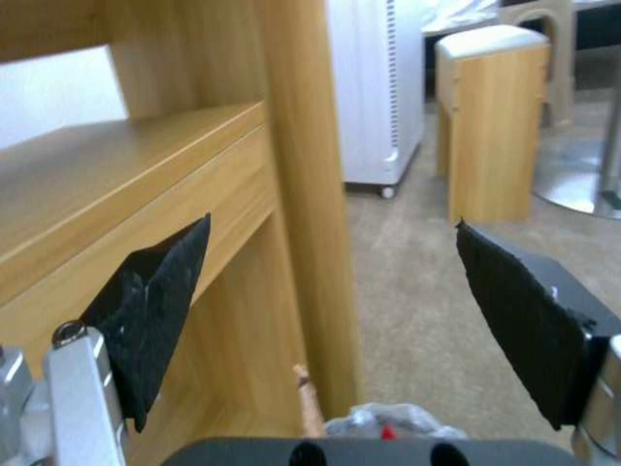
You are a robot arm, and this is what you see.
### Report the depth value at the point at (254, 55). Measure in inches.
17 inches

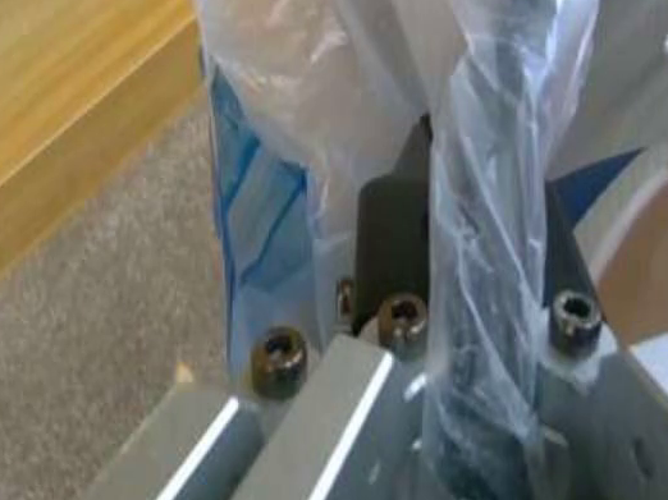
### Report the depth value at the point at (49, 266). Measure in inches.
18 inches

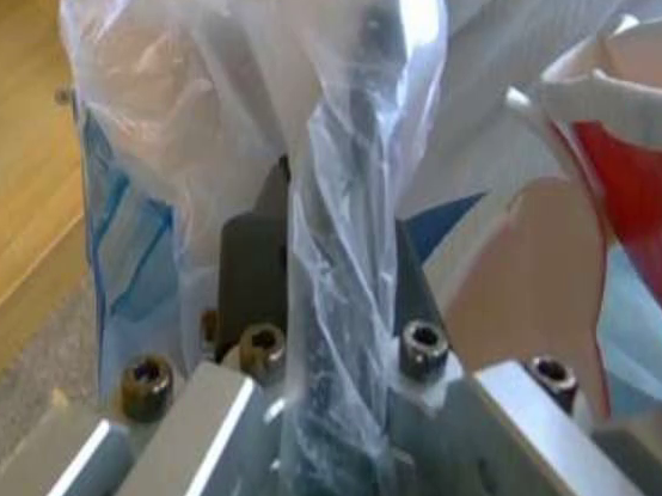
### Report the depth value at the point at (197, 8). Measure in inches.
5 inches

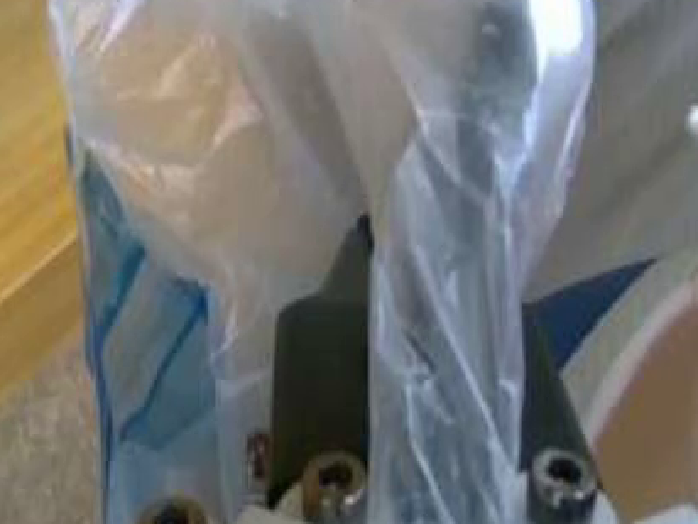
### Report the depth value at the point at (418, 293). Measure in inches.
4 inches

